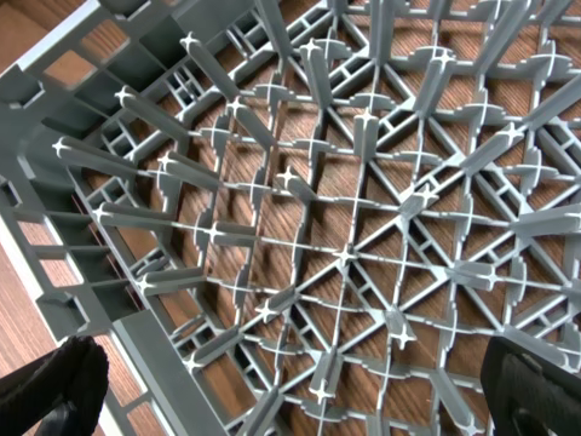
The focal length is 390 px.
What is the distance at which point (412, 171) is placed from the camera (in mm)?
289

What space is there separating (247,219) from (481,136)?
186mm

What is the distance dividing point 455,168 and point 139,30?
24.4 cm

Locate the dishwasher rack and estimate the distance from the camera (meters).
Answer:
(344, 182), 0.301 meters

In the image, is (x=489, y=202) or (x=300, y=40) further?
(x=300, y=40)

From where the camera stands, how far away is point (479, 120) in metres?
0.27

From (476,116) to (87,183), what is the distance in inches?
12.20

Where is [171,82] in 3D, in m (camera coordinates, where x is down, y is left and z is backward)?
(-0.111, 0.098, -0.325)

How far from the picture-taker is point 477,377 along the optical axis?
0.27 meters

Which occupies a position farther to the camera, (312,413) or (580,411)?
(312,413)

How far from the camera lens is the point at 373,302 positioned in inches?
11.20

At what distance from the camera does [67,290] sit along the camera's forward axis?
9.88 inches

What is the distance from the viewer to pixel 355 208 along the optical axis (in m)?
0.29

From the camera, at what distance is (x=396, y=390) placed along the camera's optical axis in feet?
0.92

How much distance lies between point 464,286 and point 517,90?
5.91 inches

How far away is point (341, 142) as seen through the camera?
30.4 centimetres

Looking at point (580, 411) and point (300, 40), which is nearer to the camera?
point (580, 411)

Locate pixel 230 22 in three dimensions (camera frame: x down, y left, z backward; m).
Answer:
(-0.159, 0.049, -0.318)
